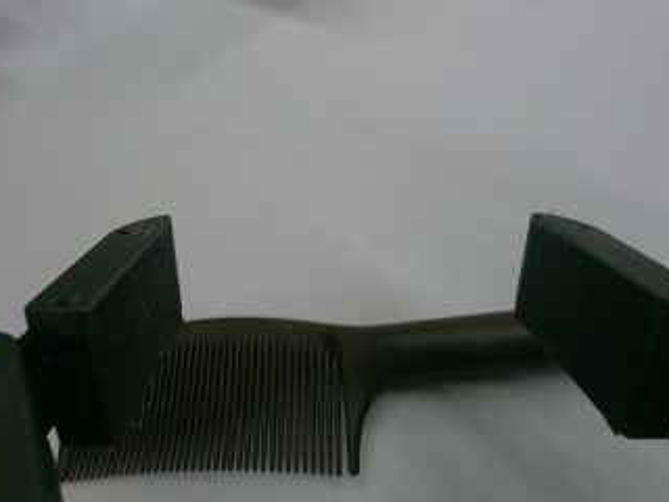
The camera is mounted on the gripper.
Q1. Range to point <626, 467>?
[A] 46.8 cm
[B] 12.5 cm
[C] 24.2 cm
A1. B

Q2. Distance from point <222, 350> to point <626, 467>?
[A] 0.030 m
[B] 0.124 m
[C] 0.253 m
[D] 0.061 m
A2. B

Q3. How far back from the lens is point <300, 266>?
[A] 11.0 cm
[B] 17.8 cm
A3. B

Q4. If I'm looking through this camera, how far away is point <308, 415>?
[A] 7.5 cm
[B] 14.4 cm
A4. B

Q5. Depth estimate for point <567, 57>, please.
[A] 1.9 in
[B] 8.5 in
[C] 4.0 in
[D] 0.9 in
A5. B

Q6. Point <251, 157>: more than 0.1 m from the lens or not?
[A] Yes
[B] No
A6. A

